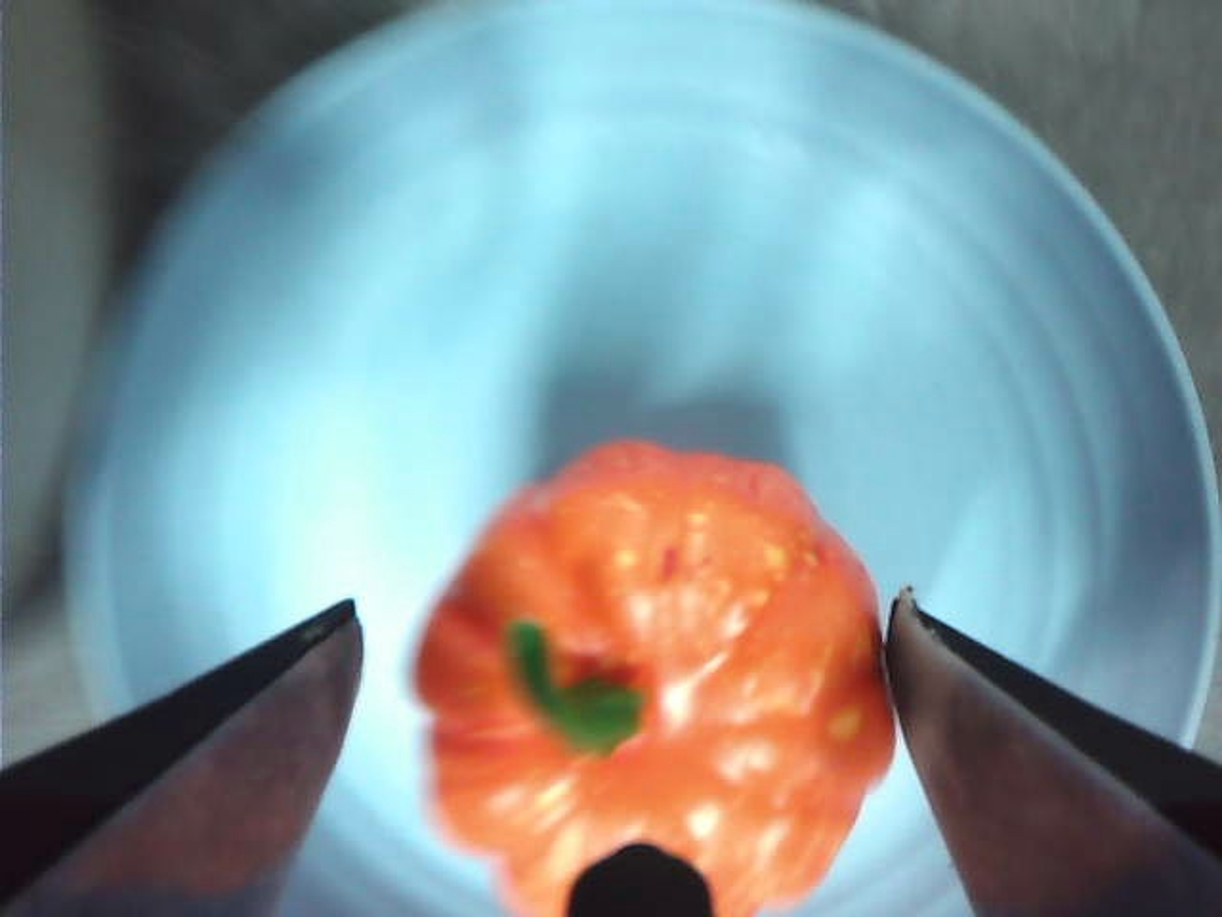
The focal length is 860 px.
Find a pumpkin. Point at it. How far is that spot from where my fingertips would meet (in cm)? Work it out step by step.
Where the fingertips would meet: at (625, 622), depth ≈ 13.4 cm
Pumpkin: at (659, 688), depth ≈ 12.4 cm
Forward = object depth − fingertip depth = 12.4 − 13.4 = -1.0 cm
Right of the fingertips ≈ 0.5 cm
Down from the fingertips ≈ 0.8 cm
Straight-line distance = √(forward² + right² + down²) = √((-1.0)² + 0.5² + 0.8²) = 1.4 cm
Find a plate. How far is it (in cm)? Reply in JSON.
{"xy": [631, 289], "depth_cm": 17.4}
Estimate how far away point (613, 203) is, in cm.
17.1
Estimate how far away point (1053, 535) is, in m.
0.168
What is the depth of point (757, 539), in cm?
12.4
